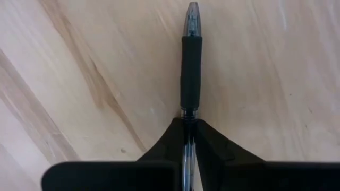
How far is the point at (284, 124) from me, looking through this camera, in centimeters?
About 7.5cm

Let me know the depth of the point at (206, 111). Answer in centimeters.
About 7.4cm

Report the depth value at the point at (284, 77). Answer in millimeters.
About 67mm

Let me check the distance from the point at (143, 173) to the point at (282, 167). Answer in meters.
About 0.028m

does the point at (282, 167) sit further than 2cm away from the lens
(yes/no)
Yes

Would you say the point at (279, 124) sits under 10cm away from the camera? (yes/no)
Yes

